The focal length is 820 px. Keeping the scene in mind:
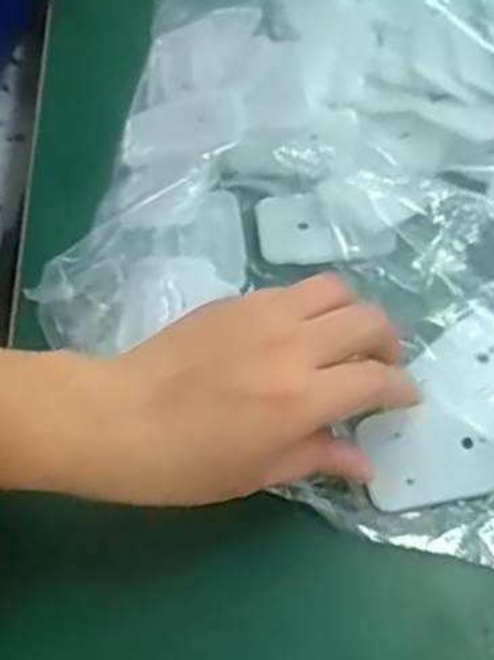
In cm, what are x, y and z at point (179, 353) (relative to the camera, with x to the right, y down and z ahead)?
(-2.5, 0.9, 30.2)

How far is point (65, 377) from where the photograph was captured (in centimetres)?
29.4

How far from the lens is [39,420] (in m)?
0.285

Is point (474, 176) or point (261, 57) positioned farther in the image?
point (261, 57)

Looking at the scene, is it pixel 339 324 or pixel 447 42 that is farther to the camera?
pixel 447 42

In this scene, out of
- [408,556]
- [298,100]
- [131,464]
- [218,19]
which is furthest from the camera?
[218,19]

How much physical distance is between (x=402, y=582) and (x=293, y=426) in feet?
0.315

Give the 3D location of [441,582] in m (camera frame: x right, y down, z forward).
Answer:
(0.080, 0.103, 0.328)

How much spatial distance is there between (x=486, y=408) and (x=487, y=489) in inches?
1.39

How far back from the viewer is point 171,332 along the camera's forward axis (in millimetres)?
312

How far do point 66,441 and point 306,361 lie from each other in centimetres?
8.9

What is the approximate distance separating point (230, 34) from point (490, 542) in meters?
0.323

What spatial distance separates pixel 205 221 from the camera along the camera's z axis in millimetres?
425

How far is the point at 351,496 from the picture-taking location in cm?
35.2

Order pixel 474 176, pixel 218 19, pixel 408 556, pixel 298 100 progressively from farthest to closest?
1. pixel 218 19
2. pixel 298 100
3. pixel 474 176
4. pixel 408 556

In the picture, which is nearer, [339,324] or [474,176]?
[339,324]

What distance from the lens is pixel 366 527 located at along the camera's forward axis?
341 mm

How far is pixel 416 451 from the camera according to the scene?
1.157 ft

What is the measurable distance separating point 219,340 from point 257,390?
0.027 metres

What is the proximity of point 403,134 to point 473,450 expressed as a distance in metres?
0.181

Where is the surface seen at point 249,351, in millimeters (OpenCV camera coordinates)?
(1, 8, 296)

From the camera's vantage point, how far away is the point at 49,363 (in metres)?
0.298

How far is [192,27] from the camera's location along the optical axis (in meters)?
0.498
